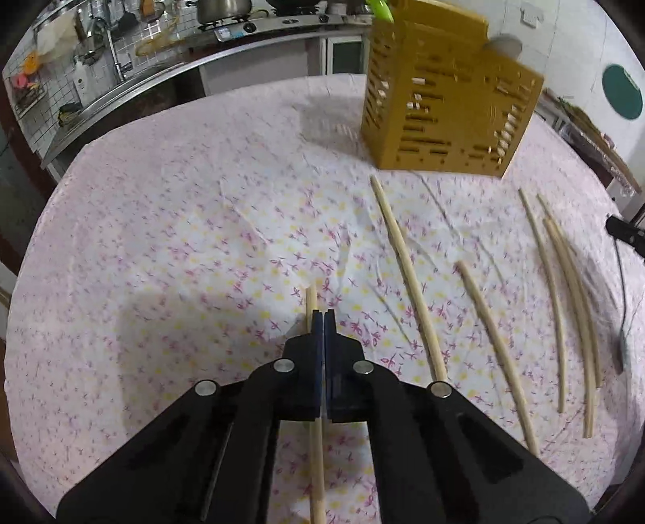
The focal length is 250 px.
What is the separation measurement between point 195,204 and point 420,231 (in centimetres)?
17.2

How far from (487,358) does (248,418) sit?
0.449 ft

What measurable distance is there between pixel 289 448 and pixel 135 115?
0.956 metres

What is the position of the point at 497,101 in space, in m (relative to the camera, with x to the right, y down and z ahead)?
(0.145, -0.129, 0.136)

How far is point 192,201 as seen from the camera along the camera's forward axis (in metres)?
0.178

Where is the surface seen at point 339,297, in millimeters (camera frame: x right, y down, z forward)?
(10, 23, 140)

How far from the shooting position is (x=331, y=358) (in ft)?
0.284

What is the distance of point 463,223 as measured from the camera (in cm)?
17.1

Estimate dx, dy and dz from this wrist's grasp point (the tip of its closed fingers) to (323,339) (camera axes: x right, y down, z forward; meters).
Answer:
(0.001, -0.001, -0.032)

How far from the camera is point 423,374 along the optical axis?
116 mm

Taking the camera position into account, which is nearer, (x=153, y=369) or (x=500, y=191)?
(x=153, y=369)

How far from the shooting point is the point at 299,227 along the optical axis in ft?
0.542

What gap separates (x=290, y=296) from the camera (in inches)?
5.47

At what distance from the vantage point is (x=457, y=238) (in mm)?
163

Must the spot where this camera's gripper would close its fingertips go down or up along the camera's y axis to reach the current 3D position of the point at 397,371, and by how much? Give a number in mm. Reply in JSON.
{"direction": "down", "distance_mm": 25}

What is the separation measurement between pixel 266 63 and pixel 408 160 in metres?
0.975

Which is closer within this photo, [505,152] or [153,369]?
[153,369]

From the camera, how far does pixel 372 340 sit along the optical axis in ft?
0.417

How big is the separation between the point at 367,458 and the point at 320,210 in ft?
0.518

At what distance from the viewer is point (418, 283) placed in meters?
0.143

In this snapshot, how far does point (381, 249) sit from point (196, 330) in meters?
0.124

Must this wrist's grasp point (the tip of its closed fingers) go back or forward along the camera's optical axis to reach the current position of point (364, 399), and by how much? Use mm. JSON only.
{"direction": "back", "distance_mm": 62}

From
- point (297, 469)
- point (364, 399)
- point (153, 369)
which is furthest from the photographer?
point (153, 369)

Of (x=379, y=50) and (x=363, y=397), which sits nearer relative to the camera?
(x=363, y=397)

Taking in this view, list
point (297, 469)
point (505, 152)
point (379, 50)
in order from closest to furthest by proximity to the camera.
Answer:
point (297, 469)
point (379, 50)
point (505, 152)

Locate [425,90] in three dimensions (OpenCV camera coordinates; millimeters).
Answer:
(75, -120, 138)

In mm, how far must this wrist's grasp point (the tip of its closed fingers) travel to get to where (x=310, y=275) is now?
30
